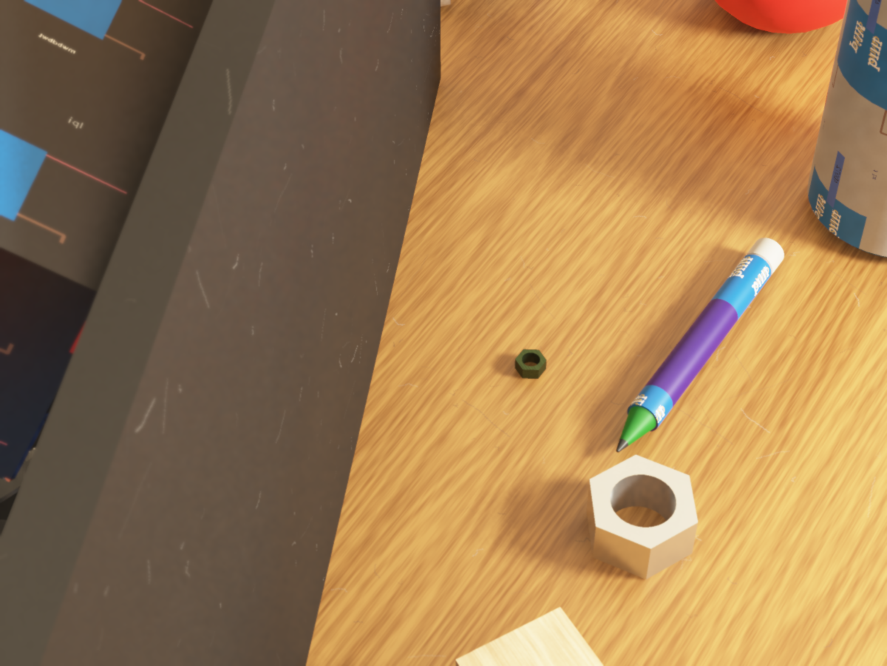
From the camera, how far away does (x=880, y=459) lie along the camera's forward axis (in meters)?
0.56

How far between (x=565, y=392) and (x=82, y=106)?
0.26m

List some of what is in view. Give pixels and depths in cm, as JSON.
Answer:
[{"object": "nut", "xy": [532, 358], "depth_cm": 58.8}]

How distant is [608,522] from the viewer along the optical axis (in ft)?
1.71

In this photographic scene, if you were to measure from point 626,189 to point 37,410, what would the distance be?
353mm

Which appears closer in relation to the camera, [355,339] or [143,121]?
[143,121]

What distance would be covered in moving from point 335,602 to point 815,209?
24.5cm

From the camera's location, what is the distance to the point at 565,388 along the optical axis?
582 mm

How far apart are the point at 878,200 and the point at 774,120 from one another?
3.58 inches

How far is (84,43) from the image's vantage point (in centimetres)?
38.4

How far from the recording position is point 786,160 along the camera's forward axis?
2.174 feet

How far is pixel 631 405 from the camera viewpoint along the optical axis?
0.56 meters

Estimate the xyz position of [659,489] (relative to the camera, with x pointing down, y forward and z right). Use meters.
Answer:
(0.050, 0.536, 0.070)

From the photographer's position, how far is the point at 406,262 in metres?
0.62

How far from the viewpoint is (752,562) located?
532 mm

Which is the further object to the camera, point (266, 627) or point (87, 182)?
point (266, 627)

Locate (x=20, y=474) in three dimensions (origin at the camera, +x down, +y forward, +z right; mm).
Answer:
(39, 462, -117)
